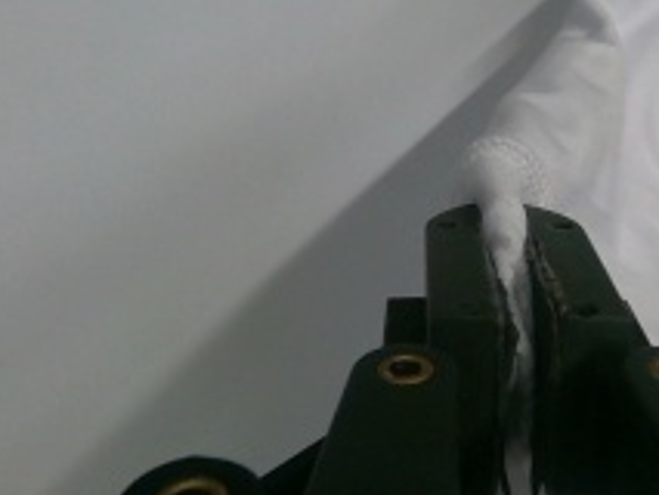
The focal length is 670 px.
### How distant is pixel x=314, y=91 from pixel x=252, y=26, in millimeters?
32

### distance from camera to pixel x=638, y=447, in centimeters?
6.5

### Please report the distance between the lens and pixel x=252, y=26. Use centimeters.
21.9

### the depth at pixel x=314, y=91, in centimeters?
20.8

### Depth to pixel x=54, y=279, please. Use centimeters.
17.8

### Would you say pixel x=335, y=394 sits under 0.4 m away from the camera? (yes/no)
Yes.

